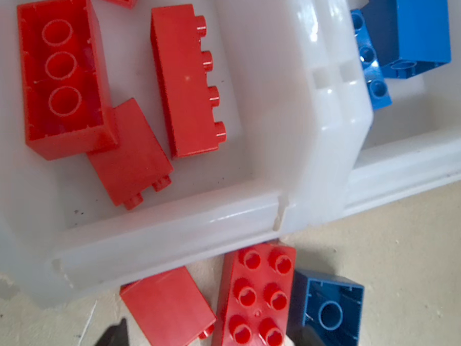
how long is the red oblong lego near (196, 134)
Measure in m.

Around 0.064 m long.

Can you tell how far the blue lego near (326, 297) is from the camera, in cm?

The camera is 18.0 cm from the blue lego near (326, 297).

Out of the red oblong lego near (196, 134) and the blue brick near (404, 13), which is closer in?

It's the red oblong lego.

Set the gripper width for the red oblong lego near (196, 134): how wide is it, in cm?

My estimate is 2.2 cm.

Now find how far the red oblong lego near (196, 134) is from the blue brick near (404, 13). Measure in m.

Close to 0.125 m.

